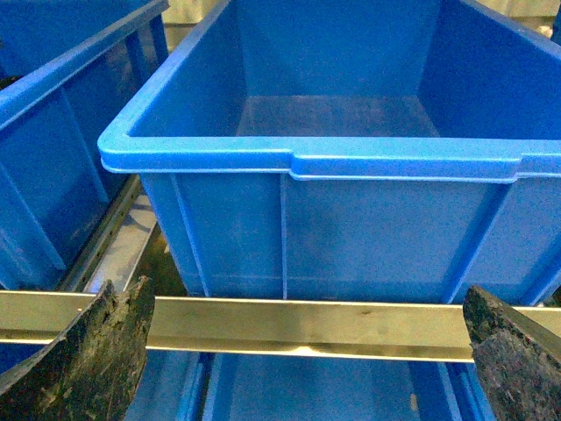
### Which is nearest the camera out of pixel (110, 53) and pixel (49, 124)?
Pixel (49, 124).

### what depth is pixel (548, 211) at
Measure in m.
0.209 m.

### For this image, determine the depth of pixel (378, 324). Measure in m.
0.282 m.

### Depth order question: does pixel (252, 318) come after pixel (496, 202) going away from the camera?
Yes.

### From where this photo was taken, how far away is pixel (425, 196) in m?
0.205 m.

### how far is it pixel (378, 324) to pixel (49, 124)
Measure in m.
0.329 m.

